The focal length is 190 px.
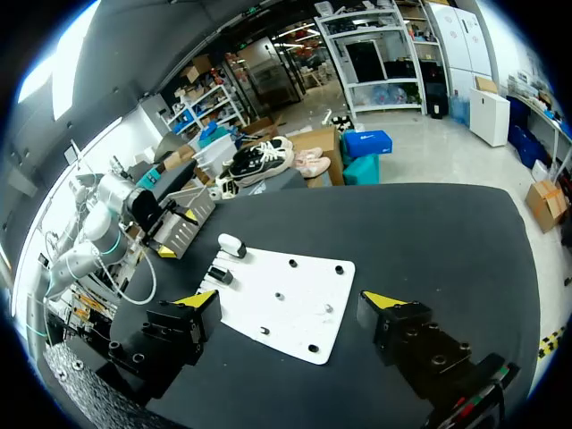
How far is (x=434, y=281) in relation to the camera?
0.201 m

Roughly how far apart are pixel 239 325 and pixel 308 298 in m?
0.125

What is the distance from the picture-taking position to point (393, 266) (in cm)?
24.7

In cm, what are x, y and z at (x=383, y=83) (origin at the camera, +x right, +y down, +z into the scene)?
(140.2, -210.8, 197.1)

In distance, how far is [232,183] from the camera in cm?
97.4

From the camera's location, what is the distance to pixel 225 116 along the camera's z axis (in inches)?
126.31

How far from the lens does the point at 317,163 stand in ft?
2.922

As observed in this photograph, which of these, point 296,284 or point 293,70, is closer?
point 296,284

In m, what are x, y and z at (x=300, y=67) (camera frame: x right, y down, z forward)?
(0.328, -4.811, 4.290)

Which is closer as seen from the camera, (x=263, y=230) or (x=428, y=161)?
(x=263, y=230)

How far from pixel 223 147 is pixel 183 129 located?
306.6 centimetres

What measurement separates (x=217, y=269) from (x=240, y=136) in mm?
2856

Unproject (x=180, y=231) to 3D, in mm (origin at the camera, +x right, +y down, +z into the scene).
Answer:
(-314, 22, 480)

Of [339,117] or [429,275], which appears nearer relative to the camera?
[429,275]

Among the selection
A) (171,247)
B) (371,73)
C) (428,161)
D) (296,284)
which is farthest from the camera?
(371,73)

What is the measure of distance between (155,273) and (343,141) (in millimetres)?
1389

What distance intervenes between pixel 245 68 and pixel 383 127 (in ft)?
9.551

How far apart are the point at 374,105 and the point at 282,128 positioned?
1749 mm

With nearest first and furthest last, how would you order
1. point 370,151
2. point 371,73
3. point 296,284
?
point 296,284 → point 370,151 → point 371,73

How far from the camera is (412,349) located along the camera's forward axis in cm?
4.7

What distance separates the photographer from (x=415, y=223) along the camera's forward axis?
0.899 feet

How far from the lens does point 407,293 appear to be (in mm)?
212

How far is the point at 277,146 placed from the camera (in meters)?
0.826
